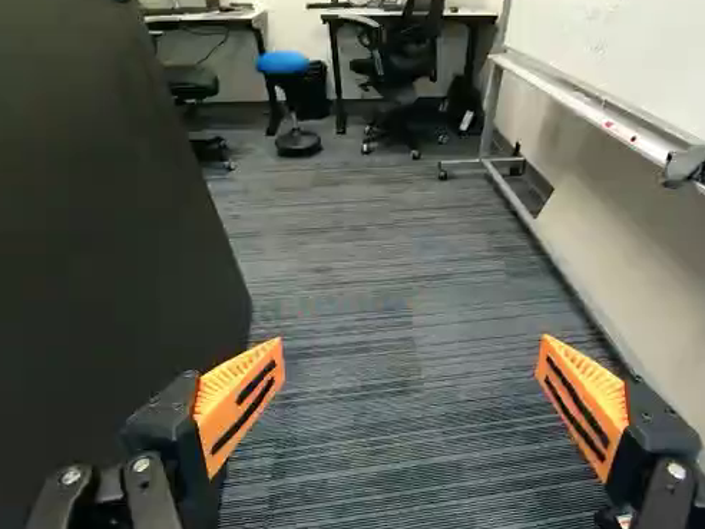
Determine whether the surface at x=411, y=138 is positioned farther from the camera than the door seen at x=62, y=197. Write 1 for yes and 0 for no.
1
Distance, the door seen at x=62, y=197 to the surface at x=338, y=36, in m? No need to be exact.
Just about 3.0 m.
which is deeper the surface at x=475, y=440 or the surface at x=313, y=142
Looks like the surface at x=313, y=142.
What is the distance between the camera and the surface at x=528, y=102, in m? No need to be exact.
It's about 2.0 m away.
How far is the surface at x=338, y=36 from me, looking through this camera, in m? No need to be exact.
Its depth is about 2.8 m.
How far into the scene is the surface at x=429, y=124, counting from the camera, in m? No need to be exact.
2.9 m, roughly.
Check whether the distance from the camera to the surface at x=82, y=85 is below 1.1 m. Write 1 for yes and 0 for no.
1
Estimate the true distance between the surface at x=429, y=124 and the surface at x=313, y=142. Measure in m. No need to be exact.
About 1.1 m, straight-line.
